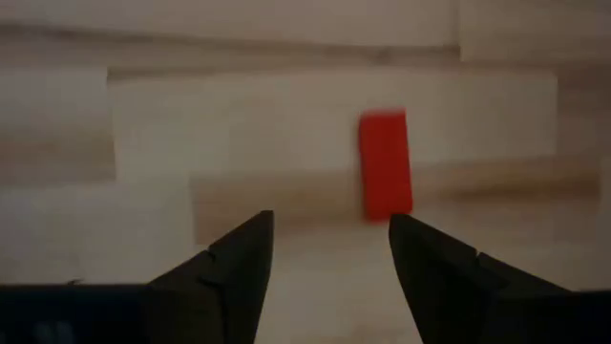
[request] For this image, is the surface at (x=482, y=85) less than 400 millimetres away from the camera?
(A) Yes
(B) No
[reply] A
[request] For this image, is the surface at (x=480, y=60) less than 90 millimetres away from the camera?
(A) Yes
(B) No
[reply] B
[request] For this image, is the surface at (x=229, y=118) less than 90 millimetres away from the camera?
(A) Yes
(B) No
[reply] B
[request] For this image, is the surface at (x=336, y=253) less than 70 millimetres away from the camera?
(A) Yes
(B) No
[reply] B
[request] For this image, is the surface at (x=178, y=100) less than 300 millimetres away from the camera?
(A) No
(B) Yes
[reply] B
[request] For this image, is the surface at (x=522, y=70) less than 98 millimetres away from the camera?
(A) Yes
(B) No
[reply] B
